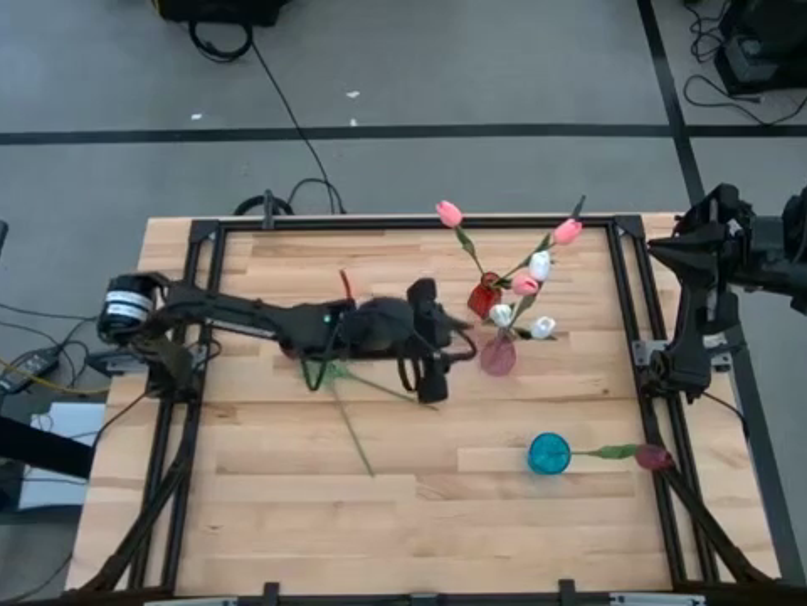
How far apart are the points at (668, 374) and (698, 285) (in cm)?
30.6
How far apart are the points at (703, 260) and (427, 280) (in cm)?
36.9
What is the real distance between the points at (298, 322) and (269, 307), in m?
0.043
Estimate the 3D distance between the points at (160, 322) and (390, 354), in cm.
30.6
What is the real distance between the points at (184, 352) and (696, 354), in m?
0.868
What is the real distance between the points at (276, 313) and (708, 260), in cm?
54.5
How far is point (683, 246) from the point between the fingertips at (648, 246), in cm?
4.5
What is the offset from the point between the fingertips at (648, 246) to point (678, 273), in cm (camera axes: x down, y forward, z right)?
3.3, 0.3, 3.9
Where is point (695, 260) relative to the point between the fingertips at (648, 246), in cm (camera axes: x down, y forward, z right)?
1.8, -2.1, 4.8
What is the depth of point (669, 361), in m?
0.914
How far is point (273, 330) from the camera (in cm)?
70.7
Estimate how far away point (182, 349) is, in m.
0.914
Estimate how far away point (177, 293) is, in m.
0.664
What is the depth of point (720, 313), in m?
0.609
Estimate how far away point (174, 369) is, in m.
0.887
